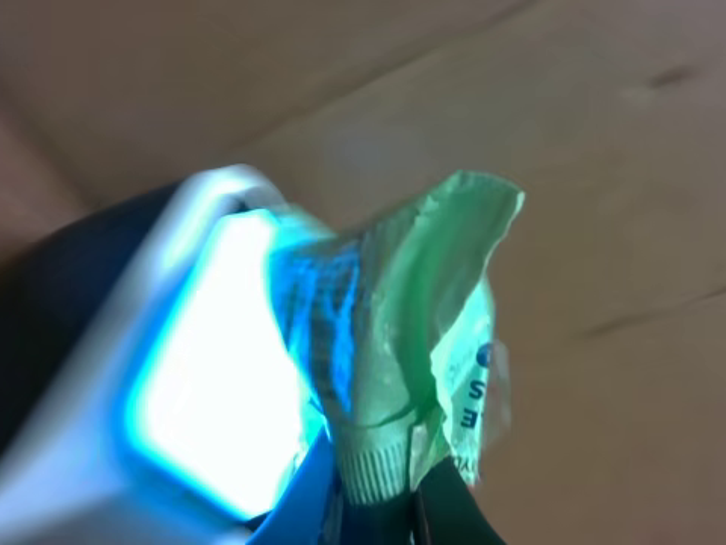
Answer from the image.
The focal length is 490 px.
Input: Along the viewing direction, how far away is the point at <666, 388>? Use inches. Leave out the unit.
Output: 9.1
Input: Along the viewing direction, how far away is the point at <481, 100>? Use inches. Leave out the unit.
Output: 7.2
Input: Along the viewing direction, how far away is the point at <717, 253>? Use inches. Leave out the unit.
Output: 7.7
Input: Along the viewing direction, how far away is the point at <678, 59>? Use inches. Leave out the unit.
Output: 6.5
